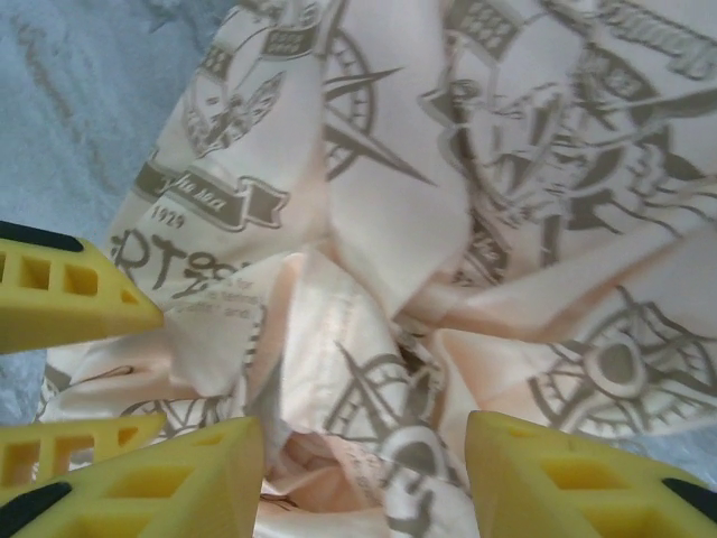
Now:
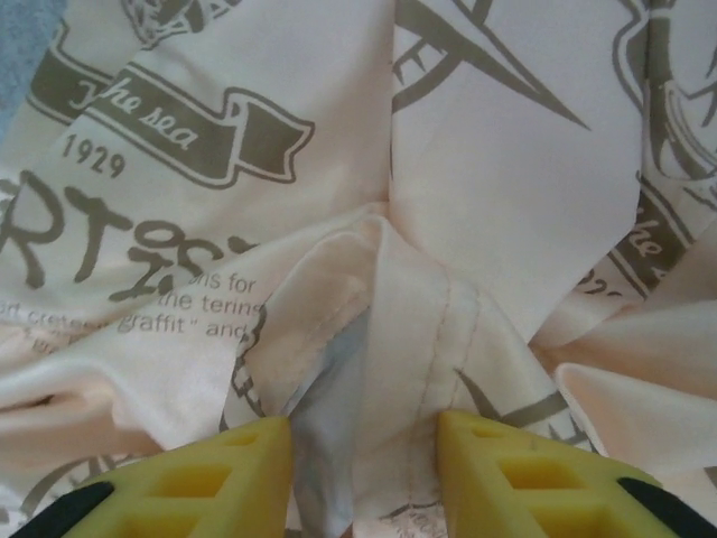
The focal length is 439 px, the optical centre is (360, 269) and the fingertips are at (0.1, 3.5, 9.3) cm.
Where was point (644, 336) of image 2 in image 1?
[481, 306]
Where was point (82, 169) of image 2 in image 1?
[161, 225]
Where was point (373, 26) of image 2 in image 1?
[315, 141]
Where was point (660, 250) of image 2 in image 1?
[499, 257]
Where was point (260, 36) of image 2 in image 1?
[258, 148]
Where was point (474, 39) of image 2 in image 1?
[365, 144]
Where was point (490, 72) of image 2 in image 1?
[376, 159]
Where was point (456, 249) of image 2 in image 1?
[364, 261]
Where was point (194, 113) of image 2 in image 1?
[222, 191]
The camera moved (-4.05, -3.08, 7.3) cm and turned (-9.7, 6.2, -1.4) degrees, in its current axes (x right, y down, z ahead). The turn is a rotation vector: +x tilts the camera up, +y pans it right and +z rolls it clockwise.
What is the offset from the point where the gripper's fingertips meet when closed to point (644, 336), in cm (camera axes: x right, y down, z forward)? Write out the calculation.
Same point in image 1: (481, 306)
Lens distortion: small
With the camera's turn undone = (481, 306) rotated by (9.7, -6.2, 1.4) degrees = (431, 234)
Disparity in x = 431 - 644 = -213 px
Pixels from centre = 431 - 360 = 71 px
Depth = (focal length * move right - pixels from centre * move ahead) / disparity = (439 * (-4.05) - 71 * 7.3) / (-213) = (-1777.95 - 518.3) / (-213) = -2296.25 / (-213) = 10.8 cm
Right of the camera = (x - centre x) * depth / focal length = (644 - 360) * 10.8 / 439 = 7.0 cm
Down from the camera = (y - centre y) * depth / focal length = (336 - 269) * 10.8 / 439 = 1.6 cm
Offset = (right, down, depth) - fingertips = (7.0, 1.6, 10.8) - (0.1, 3.5, 9.3) = (6.9, -1.9, 1.5) cm
Is that point where the fingertips would close? no
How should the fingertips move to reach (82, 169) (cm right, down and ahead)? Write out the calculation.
Same point in image 1: (161, 225)
Lens distortion: small
With the camera's turn undone = (161, 225) rotated by (9.7, -6.2, 1.4) degrees = (94, 137)
Disparity in y = 137 - 169 = -32 px
Pixels from centre = 137 - 269 = -132 px
Depth = (focal length * move down - pixels from centre * move ahead) / disparity = (439 * (-3.08) - (-132) * 7.3) / (-32) = (-1352.12 - (-963.6)) / (-32) = -388.52 / (-32) = 12.1 cm
Right of the camera = (x - centre x) * depth / focal length = (82 - 360) * 12.1 / 439 = -7.7 cm
Down from the camera = (y - centre y) * depth / focal length = (169 - 269) * 12.1 / 439 = -2.8 cm
Offset = (right, down, depth) - fingertips = (-7.7, -2.8, 12.1) - (0.1, 3.5, 9.3) = (-7.8, -6.3, 2.8) cm
Is that point where the fingertips would close? no
